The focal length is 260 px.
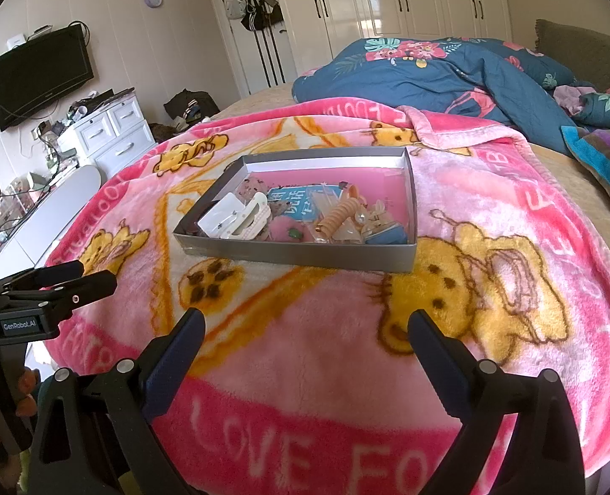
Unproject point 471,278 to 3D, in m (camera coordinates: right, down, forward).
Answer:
(0.164, 0.032, 0.217)

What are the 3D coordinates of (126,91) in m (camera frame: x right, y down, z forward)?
(-1.127, -0.972, 1.113)

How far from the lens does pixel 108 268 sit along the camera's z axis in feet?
1.074

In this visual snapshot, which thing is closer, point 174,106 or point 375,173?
point 375,173

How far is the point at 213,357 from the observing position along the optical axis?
0.219 metres

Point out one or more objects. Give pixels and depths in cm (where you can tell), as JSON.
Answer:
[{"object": "wall TV", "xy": [39, 73]}, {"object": "blue floral duvet", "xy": [435, 73], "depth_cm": 45.5}, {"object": "tray", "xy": [300, 255], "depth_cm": 27.2}, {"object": "orange clip", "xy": [340, 217], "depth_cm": 27.3}, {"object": "pink pompom", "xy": [286, 230], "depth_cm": 28.7}]

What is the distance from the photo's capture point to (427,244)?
0.871ft

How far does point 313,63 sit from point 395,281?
2.700 meters

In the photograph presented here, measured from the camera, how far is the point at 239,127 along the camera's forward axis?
0.664 m

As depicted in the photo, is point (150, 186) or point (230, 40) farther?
point (230, 40)

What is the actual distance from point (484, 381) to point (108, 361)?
345mm

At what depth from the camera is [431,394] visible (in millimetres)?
154

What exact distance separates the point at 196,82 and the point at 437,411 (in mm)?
3057

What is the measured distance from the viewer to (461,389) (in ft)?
0.198

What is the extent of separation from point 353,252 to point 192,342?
18.3 centimetres

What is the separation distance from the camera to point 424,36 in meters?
1.661

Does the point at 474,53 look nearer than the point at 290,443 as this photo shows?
No

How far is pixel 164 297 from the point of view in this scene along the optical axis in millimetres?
284
